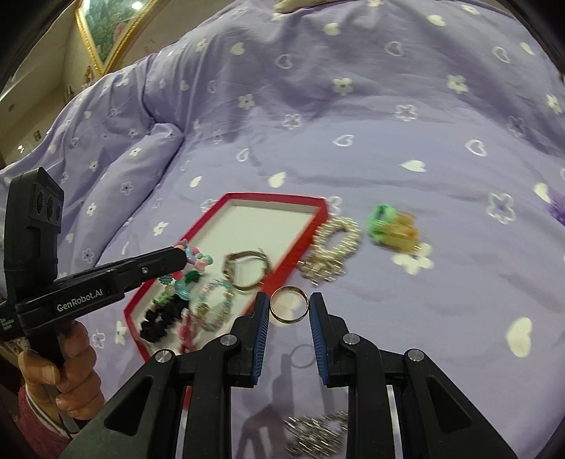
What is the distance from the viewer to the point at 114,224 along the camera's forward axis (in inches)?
20.43

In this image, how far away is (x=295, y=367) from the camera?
0.541ft

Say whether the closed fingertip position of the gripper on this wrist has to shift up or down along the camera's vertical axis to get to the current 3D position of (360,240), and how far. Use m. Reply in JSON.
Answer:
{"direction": "up", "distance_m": 0.039}

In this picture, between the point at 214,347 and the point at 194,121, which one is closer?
the point at 214,347

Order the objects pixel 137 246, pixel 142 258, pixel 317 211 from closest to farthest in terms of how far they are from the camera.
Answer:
pixel 142 258, pixel 317 211, pixel 137 246

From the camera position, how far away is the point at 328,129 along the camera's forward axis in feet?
1.27

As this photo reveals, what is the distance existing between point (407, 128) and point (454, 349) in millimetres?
352

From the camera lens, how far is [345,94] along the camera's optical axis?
36.2cm

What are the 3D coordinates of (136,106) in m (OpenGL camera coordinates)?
(-0.633, 0.571, -0.612)

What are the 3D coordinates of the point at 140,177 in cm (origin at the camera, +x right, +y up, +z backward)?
(-47.8, 21.2, -56.8)

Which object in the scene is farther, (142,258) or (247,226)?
(247,226)

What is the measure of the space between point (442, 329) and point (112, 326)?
48.5cm

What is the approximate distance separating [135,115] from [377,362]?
1.06m

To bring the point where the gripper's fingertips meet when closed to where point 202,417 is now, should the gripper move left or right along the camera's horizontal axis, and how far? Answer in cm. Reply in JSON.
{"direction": "left", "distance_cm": 2.4}

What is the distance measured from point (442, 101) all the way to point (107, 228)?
90.7 cm

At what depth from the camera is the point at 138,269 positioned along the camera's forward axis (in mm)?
132

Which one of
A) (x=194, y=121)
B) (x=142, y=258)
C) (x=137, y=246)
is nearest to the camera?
(x=142, y=258)

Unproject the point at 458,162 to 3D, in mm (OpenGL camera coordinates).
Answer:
(258, 121, -234)

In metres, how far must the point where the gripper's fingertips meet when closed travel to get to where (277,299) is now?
0.10

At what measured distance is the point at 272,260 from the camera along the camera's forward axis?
26.7 cm

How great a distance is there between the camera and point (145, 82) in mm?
567

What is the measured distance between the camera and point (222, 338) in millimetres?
77

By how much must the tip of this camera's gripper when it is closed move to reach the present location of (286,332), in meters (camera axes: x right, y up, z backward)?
(-0.002, -0.047, -0.063)

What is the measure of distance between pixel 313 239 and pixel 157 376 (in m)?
0.22

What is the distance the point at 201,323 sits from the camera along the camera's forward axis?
0.23 m

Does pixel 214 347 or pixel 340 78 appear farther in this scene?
pixel 340 78

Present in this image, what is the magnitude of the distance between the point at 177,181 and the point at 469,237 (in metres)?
0.67
